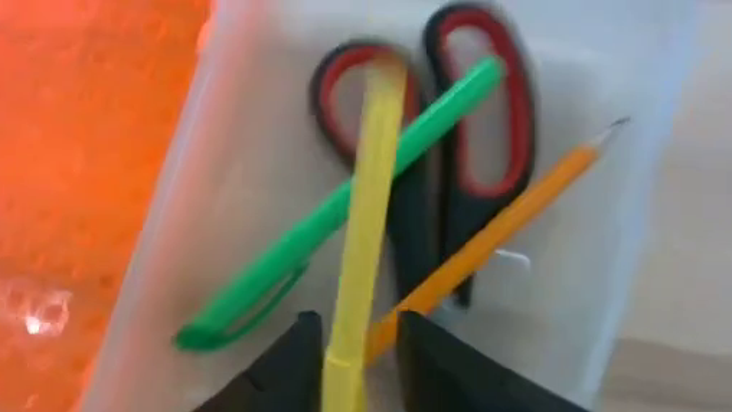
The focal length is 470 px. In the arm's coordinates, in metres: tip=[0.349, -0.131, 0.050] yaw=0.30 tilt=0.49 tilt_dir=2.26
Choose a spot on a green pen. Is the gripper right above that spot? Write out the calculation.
Green pen: at (277, 267)
Spot straight below the gripper: (385, 329)
Gap right in the picture: about -0.035 m
Gap up in the picture: about 0.021 m
Picture right, in the arm's axes = (cos(yaw), sin(yaw)) = (cos(0.30), sin(0.30)) = (0.955, 0.296)
Picture up, in the arm's axes = (-sin(yaw), cos(yaw)) = (-0.296, 0.955)
Move = gap right * picture right + gap up * picture up = -0.035 * (0.955, 0.296) + 0.021 * (-0.296, 0.955) = (-0.040, 0.010) m
New position = tip + move = (0.349, -0.131) + (-0.040, 0.010) = (0.309, -0.121) m
Length of the move = sqrt((-0.040)^2 + 0.010^2) = 0.041 m
Lined up (within 0.02 m)? 0.041 >= 0.02, so no
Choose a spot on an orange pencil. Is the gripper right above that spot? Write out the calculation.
Orange pencil: at (543, 192)
Spot straight below the gripper: (385, 329)
Gap right in the picture: about 0.050 m
Gap up in the picture: about 0.043 m
Picture right, in the arm's axes = (cos(yaw), sin(yaw)) = (cos(0.30), sin(0.30)) = (0.955, 0.296)
Picture up, in the arm's axes = (-sin(yaw), cos(yaw)) = (-0.296, 0.955)
Move = gap right * picture right + gap up * picture up = 0.050 * (0.955, 0.296) + 0.043 * (-0.296, 0.955) = (0.035, 0.056) m
New position = tip + move = (0.349, -0.131) + (0.035, 0.056) = (0.384, -0.075) m
Length of the move = sqrt(0.035^2 + 0.056^2) = 0.066 m
Lined up (within 0.02 m)? 0.066 >= 0.02, so no
